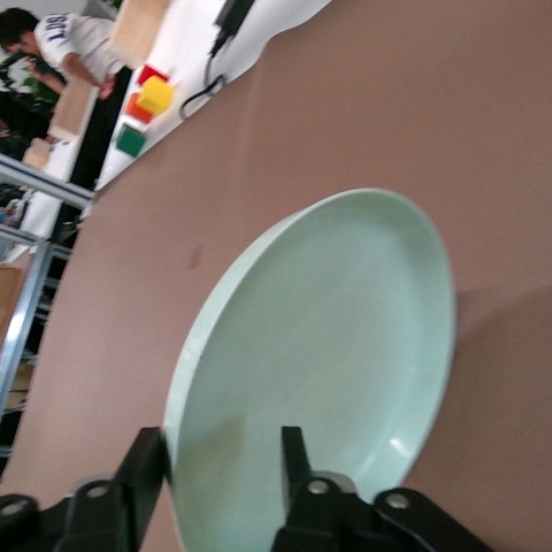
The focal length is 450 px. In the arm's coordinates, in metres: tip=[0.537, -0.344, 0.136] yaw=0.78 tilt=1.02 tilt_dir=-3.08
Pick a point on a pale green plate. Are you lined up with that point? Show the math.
Pale green plate: pixel (322, 334)
Going straight down, the gripper lands at: (222, 449)
Offset right in the image ≈ 0.014 m
Offset up in the image ≈ 0.052 m
Image right, in the arm's axes = (cos(yaw), sin(yaw)) = (cos(0.78), sin(0.78)) = (0.711, 0.703)
Image up, in the arm's axes = (-sin(yaw), cos(yaw)) = (-0.703, 0.711)
Move = offset right * image right + offset up * image up = 0.014 * (0.711, 0.703) + 0.052 * (-0.703, 0.711) = (-0.027, 0.047) m
Target = tip + move = (0.537, -0.344) + (-0.027, 0.047) = (0.510, -0.297) m
Length of the move = sqrt((-0.027)^2 + 0.047^2) = 0.054 m
Lined up (within 0.02 m)? 0.054 >= 0.02, so no
